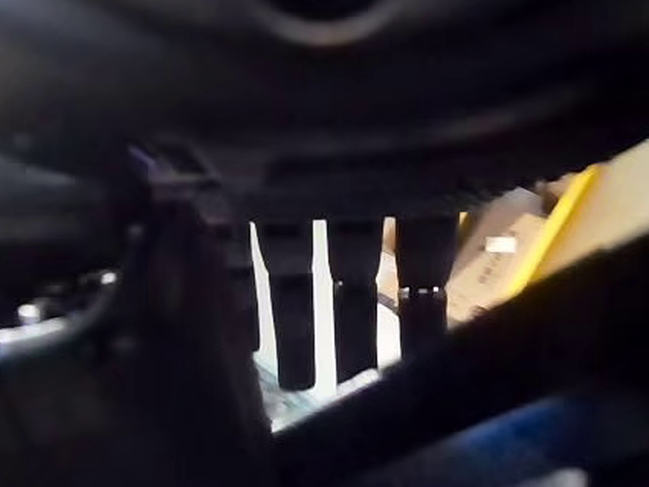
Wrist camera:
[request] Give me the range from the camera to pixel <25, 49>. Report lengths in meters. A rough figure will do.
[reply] It's 0.05 meters away.
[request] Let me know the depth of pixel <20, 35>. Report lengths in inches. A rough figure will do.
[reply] Close to 2 inches.
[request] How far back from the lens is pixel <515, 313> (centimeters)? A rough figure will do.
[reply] I'd estimate 8 centimeters.
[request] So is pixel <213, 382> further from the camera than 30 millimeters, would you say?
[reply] yes
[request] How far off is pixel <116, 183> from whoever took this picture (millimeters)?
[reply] Close to 55 millimeters.
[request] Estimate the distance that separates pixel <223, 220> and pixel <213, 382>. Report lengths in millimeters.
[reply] Best guess: 23 millimeters.
